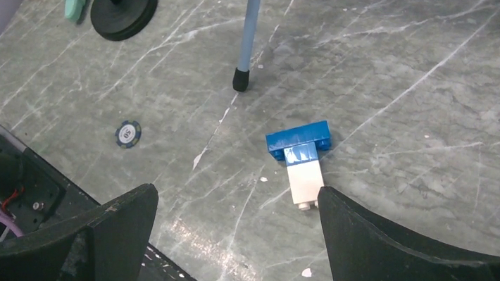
If this photo were printed on thin paper and held up to a light, would the blue block at column 313, row 132 look to the right or left of the poker chip at column 128, row 133 when seen from the front?
[A] right
[B] left
Answer:
A
With only leftward moves allowed in the camera's view, which of the blue block at column 313, row 132 or the poker chip at column 128, row 133 should be moved to close the gap between them?
[A] the blue block
[B] the poker chip
Answer:
A
